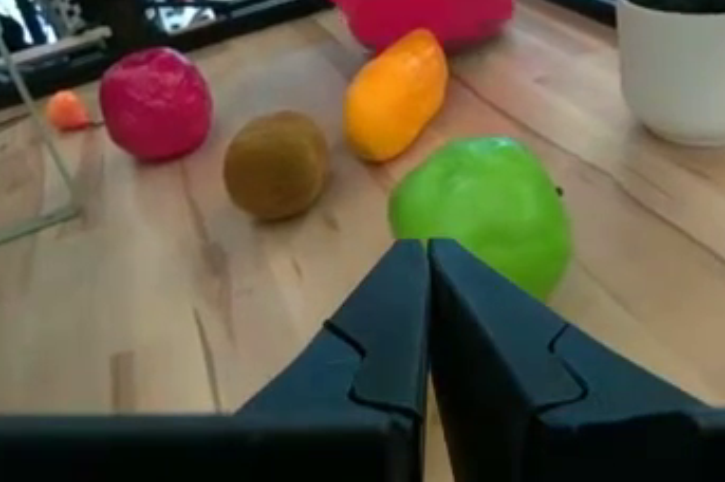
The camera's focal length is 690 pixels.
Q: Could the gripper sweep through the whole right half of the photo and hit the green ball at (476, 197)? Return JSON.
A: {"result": "yes"}
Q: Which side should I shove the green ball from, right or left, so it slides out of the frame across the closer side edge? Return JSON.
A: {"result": "left"}
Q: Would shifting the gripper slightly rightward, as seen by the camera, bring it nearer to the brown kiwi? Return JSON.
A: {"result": "no"}
